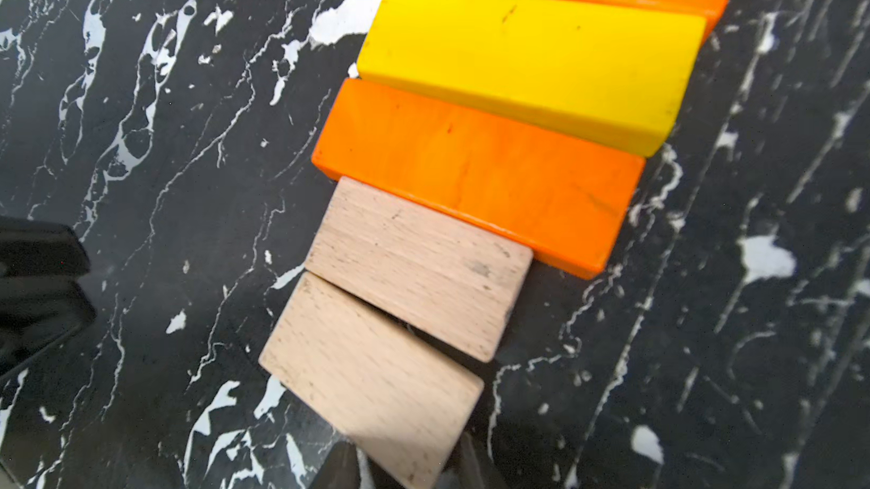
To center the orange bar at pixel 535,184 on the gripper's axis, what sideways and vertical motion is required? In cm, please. 3.2 right; 6.2 up
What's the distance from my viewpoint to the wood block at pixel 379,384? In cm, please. 9.0
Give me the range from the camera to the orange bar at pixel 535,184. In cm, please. 9.2
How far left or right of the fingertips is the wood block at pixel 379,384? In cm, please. 0.8 left
